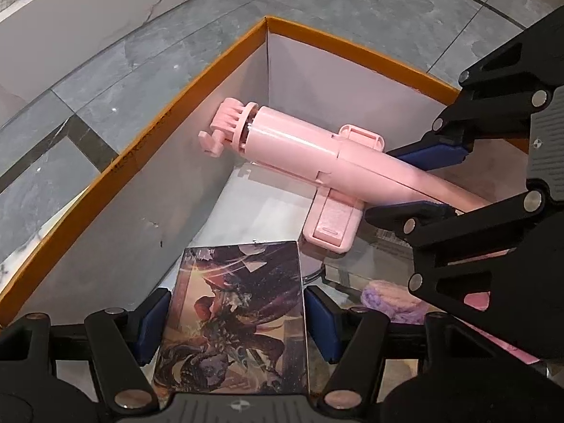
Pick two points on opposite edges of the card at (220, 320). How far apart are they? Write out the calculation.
Actual size ≈ 5.1 cm
Endpoints: (166, 324), (303, 316)
Size in the image = √((303 − 166)² + (324 − 316)²) = 137 px
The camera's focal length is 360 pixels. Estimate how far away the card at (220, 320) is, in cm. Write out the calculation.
Distance from the camera = focal length × actual size ÷ size in the image = 360 × 5.1 ÷ 137 = 13.4 cm
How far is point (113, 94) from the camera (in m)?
0.925
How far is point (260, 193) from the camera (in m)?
0.205
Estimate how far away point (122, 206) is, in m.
0.156
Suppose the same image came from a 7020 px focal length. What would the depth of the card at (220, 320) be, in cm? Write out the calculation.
Distance from the camera = focal length × actual size ÷ size in the image = 7020 × 5.1 ÷ 137 = 261.3 cm
